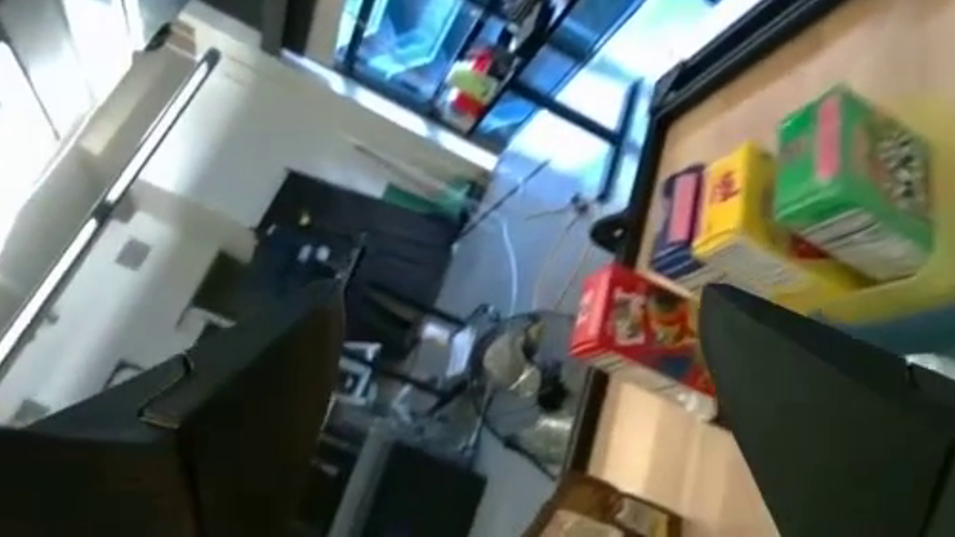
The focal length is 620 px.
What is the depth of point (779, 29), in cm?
62.6
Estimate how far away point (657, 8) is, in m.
3.811
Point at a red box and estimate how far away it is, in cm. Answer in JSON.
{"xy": [636, 324], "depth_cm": 47.4}
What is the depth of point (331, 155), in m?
4.953
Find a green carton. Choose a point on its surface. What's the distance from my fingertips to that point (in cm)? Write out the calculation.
Where the fingertips would meet: at (519, 307), depth ≈ 11.0 cm
Green carton: at (851, 197), depth ≈ 29.9 cm
Ahead = object depth − fingertip depth = 29.9 − 11.0 = 18.9 cm
Right of the fingertips ≈ 18.0 cm
Down from the fingertips ≈ -2.0 cm
Straight-line distance = √(ahead² + right² + down²) = √(18.9² + 18.0² + (-2.0)²) = 26.2 cm
